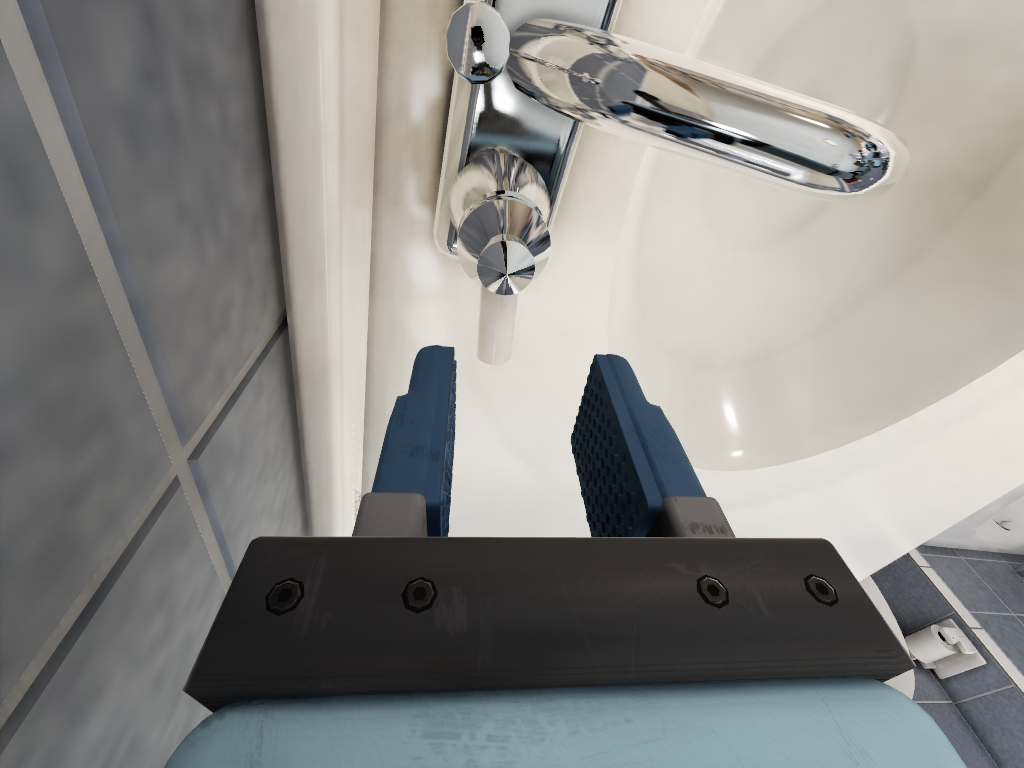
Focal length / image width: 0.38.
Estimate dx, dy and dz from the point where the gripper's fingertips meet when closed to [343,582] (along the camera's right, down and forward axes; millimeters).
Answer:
(-26, 23, -73)

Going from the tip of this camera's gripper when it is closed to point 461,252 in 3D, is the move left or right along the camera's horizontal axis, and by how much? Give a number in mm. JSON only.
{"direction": "left", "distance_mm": 19}

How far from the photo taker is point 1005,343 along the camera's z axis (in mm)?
275

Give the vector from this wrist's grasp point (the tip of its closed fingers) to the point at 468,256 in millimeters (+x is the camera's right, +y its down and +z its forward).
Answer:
(-17, -47, 7)

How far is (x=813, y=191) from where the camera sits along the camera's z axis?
0.119 m

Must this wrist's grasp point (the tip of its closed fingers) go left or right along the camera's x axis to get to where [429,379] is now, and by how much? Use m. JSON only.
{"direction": "left", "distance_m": 0.023}

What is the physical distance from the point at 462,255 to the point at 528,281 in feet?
0.085

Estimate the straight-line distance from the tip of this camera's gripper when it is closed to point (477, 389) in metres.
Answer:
0.132

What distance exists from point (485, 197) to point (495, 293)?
3.1cm

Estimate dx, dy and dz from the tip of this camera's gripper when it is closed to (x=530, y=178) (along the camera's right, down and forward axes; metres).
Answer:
(0.005, -0.082, 0.026)

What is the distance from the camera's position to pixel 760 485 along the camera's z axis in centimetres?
35.1

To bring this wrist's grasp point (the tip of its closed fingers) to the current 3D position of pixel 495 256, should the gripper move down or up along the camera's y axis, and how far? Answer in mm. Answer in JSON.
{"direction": "up", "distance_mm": 43}

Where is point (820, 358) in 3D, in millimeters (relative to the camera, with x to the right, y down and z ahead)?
(256, -21, 344)

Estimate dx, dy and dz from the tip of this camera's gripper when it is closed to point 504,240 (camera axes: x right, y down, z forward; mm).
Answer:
(-4, -47, -8)

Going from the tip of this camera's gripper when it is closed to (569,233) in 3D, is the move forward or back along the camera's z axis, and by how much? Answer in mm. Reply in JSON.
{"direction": "forward", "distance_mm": 72}

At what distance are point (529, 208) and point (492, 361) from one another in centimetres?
5.7

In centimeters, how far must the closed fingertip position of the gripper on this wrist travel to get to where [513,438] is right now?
16.7

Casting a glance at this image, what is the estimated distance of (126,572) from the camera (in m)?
0.088

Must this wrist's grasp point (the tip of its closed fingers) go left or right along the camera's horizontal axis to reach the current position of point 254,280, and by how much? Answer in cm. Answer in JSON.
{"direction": "left", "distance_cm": 8.0}

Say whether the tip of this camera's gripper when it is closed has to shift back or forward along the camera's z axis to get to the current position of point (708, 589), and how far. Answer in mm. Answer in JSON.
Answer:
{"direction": "back", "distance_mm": 69}
